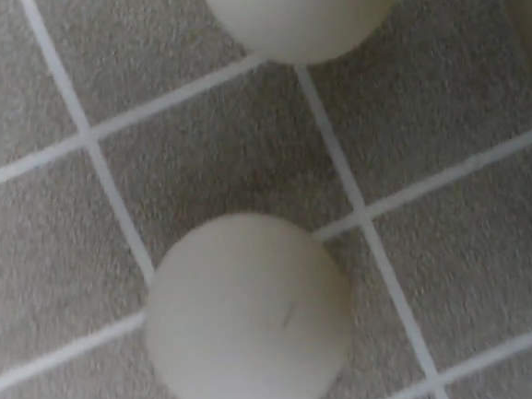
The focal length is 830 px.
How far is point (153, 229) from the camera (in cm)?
18.3
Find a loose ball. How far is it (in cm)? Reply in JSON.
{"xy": [247, 320], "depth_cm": 14.8}
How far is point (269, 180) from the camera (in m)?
0.18
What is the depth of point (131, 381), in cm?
18.3
